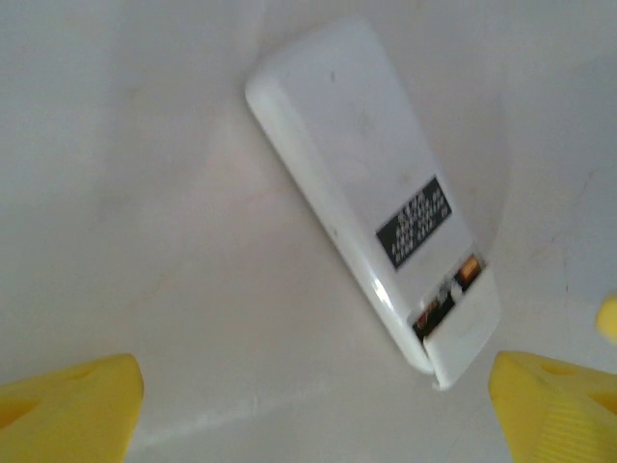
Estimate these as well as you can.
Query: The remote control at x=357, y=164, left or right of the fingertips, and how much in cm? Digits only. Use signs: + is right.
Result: 1.4
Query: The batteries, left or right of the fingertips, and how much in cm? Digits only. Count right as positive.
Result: 6.3
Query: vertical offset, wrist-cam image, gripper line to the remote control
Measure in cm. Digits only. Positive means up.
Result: 3.7
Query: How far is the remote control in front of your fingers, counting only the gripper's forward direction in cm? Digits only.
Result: 5.3
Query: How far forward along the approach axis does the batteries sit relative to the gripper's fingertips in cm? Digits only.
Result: 6.5
